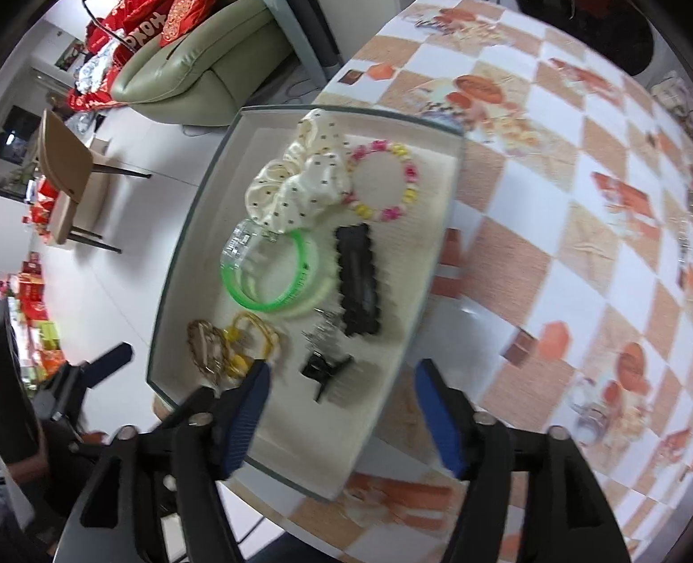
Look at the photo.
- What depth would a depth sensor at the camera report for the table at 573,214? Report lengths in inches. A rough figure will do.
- 7 in.
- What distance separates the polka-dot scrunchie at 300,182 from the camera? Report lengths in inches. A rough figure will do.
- 7 in.
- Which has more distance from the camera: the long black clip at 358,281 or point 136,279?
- Point 136,279.
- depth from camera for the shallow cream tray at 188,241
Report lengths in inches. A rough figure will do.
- 9 in.
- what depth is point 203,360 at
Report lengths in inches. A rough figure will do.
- 9 in.
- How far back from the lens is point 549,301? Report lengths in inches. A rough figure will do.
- 7 in.
